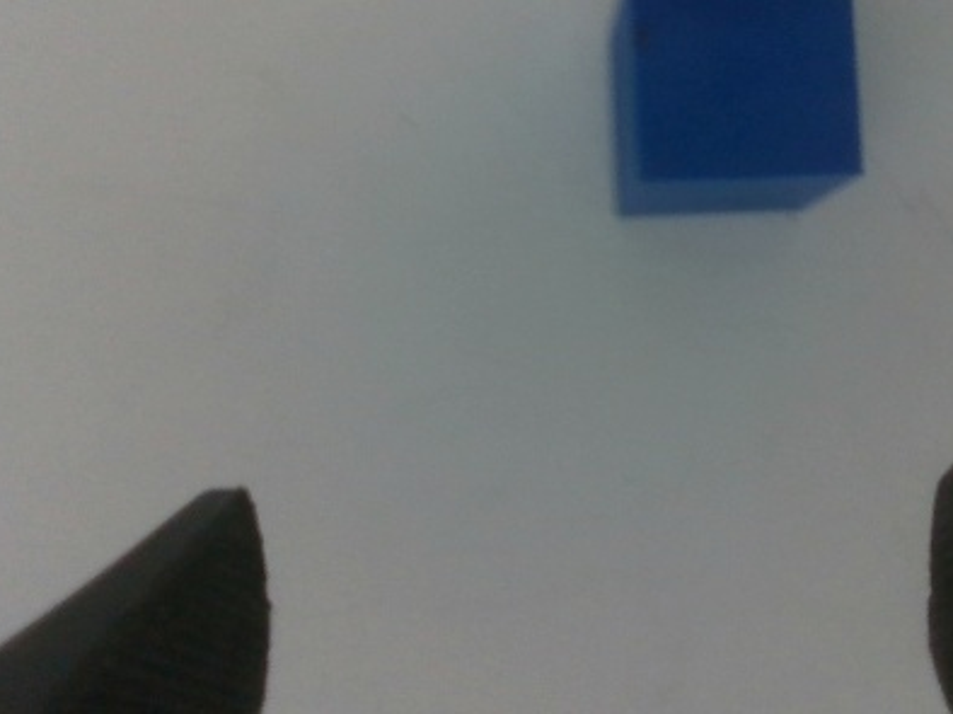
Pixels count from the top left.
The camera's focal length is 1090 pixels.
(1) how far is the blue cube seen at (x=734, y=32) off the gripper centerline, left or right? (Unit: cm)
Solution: Right by 3.3 centimetres
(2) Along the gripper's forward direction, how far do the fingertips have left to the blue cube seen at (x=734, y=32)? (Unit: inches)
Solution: 5.8 inches
